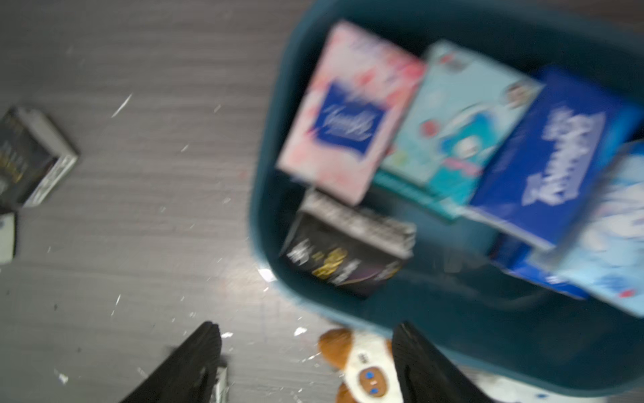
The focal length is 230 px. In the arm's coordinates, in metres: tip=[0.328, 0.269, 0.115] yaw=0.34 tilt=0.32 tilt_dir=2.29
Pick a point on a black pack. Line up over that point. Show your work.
Black pack: pixel (341, 258)
Spot straight below the gripper: (323, 279)
Gap right in the image: about 0.011 m
Gap up in the image: about 0.015 m
Image right, in the arm's axes = (cos(yaw), sin(yaw)) = (cos(0.34), sin(0.34)) = (0.943, 0.333)
Image up, in the arm's axes = (-sin(yaw), cos(yaw)) = (-0.333, 0.943)
Move = gap right * image right + gap up * image up = 0.011 * (0.943, 0.333) + 0.015 * (-0.333, 0.943) = (0.005, 0.018) m
Goal = tip + move = (0.328, 0.269) + (0.005, 0.018) = (0.333, 0.287) m
Length of the move = sqrt(0.005^2 + 0.018^2) = 0.019 m
Lined up before moving (within 0.02 m)? 0.019 < 0.02, so yes
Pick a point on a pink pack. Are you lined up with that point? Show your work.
Pink pack: pixel (349, 115)
Spot straight below the gripper: (323, 279)
Gap right in the image: about 0.013 m
Gap up in the image: about 0.088 m
Image right, in the arm's axes = (cos(yaw), sin(yaw)) = (cos(0.34), sin(0.34)) = (0.943, 0.333)
Image up, in the arm's axes = (-sin(yaw), cos(yaw)) = (-0.333, 0.943)
Move = gap right * image right + gap up * image up = 0.013 * (0.943, 0.333) + 0.088 * (-0.333, 0.943) = (-0.017, 0.087) m
Goal = tip + move = (0.328, 0.269) + (-0.017, 0.087) = (0.311, 0.356) m
Length of the move = sqrt((-0.017)^2 + 0.087^2) = 0.089 m
Lined up (within 0.02 m)? 0.089 >= 0.02, so no
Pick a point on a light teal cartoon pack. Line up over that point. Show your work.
Light teal cartoon pack: pixel (453, 122)
Spot straight below the gripper: (323, 279)
Gap right in the image: about 0.064 m
Gap up in the image: about 0.084 m
Image right, in the arm's axes = (cos(yaw), sin(yaw)) = (cos(0.34), sin(0.34)) = (0.943, 0.333)
Image up, in the arm's axes = (-sin(yaw), cos(yaw)) = (-0.333, 0.943)
Move = gap right * image right + gap up * image up = 0.064 * (0.943, 0.333) + 0.084 * (-0.333, 0.943) = (0.032, 0.101) m
Goal = tip + move = (0.328, 0.269) + (0.032, 0.101) = (0.360, 0.370) m
Length of the move = sqrt(0.032^2 + 0.101^2) = 0.106 m
Lined up before moving (within 0.02 m)? 0.106 >= 0.02, so no
